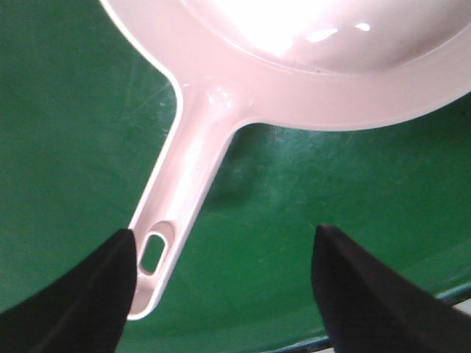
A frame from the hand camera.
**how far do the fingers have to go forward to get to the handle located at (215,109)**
Around 6.1 cm.

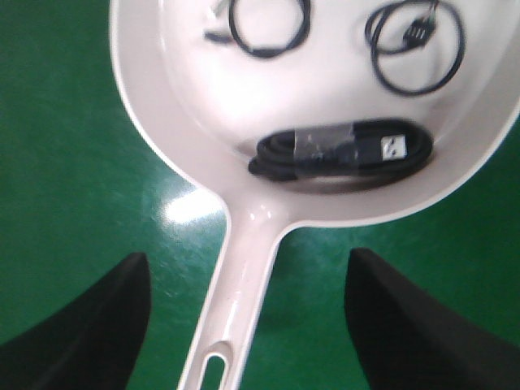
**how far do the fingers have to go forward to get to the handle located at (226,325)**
Around 7.3 cm.

